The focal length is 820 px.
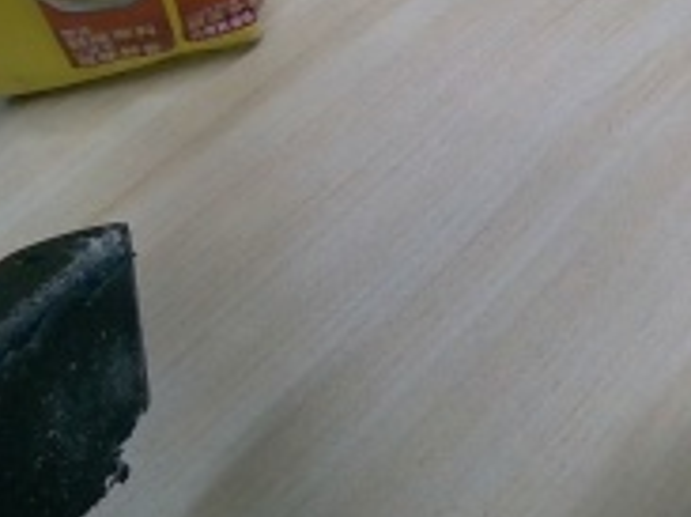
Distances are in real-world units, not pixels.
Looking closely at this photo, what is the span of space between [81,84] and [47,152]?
1.5 cm

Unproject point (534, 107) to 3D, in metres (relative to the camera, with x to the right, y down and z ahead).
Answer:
(0.034, -0.028, 0.145)

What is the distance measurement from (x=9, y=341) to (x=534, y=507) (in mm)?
74

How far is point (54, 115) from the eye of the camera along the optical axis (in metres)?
0.149

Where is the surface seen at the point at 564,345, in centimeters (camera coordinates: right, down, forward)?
(3.4, 1.3, 12.4)

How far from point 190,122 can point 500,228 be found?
5.7 cm

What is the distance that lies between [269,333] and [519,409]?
0.128 feet

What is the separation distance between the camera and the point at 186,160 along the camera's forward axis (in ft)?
0.472

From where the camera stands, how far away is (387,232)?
0.443ft

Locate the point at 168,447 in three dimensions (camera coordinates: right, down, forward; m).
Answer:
(-0.024, 0.026, 0.121)

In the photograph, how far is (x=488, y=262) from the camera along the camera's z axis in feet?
0.430

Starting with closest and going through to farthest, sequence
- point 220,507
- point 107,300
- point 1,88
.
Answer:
point 107,300
point 220,507
point 1,88

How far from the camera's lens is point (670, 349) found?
4.81 inches

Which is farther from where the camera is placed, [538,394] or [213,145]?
[213,145]

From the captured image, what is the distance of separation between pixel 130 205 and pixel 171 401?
0.035 m

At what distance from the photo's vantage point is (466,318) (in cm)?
12.7

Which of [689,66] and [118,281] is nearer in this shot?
[118,281]

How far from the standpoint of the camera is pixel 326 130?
145 mm

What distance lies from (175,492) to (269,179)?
5.2 centimetres

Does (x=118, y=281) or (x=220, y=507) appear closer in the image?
(x=118, y=281)

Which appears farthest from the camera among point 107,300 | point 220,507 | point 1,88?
point 1,88

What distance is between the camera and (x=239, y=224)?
0.137 metres

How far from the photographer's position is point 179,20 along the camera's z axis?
5.22 inches
